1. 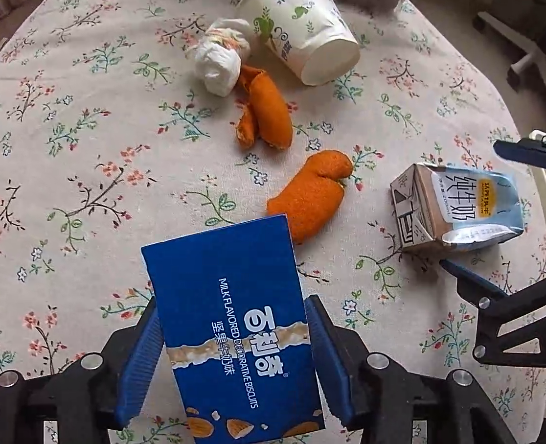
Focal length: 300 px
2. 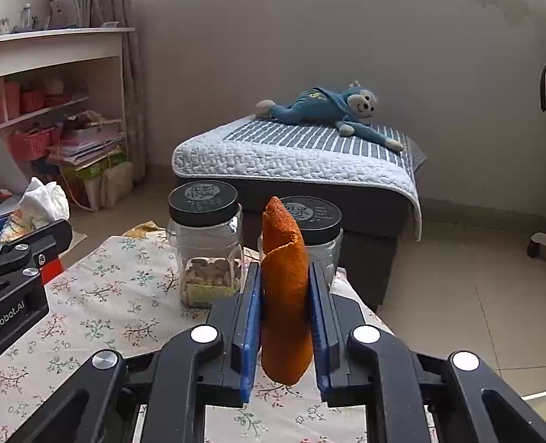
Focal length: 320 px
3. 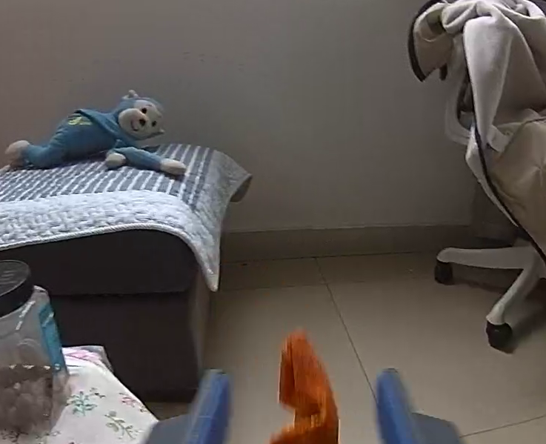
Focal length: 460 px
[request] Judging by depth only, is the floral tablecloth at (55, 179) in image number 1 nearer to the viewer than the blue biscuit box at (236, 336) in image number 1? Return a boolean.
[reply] False
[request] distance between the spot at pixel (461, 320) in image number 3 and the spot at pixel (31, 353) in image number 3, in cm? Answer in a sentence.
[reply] The segment joining the spot at pixel (461, 320) in image number 3 and the spot at pixel (31, 353) in image number 3 has a length of 96 centimetres.
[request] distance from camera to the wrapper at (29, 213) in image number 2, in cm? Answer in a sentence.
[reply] Looking through the camera, the wrapper at (29, 213) in image number 2 is about 14 centimetres away.
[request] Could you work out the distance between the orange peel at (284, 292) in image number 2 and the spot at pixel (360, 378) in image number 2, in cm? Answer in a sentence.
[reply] As the crow flies, the orange peel at (284, 292) in image number 2 to the spot at pixel (360, 378) in image number 2 is 4 centimetres.
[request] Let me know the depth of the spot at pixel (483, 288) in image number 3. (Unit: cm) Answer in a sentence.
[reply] From the look of it, the spot at pixel (483, 288) in image number 3 is 117 centimetres from the camera.
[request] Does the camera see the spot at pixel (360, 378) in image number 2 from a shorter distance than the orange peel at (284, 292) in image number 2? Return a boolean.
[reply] True
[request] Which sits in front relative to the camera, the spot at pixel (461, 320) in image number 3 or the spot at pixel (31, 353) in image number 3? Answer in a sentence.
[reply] Between the spot at pixel (461, 320) in image number 3 and the spot at pixel (31, 353) in image number 3, the one more in the foreground is the spot at pixel (31, 353) in image number 3.
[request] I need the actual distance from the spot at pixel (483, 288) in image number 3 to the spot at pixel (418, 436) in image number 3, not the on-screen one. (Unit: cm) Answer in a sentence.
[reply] The distance from the spot at pixel (483, 288) in image number 3 to the spot at pixel (418, 436) in image number 3 is 122 centimetres.
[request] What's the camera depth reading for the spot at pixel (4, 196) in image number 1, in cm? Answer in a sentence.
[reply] The distance between the lens and the spot at pixel (4, 196) in image number 1 is 15 centimetres.
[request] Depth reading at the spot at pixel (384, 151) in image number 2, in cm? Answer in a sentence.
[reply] The scene depth at the spot at pixel (384, 151) in image number 2 is 72 centimetres.
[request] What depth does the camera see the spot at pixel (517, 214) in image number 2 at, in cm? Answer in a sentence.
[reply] The estimated depth of the spot at pixel (517, 214) in image number 2 from the camera is 111 centimetres.
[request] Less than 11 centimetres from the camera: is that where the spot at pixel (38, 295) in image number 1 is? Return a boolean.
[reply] False
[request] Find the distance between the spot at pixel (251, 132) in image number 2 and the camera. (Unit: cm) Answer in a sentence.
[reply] Relative to the camera, the spot at pixel (251, 132) in image number 2 sits at a depth of 84 centimetres.
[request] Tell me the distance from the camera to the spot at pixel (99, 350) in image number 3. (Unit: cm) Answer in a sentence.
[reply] The camera is separated from the spot at pixel (99, 350) in image number 3 by 55 centimetres.
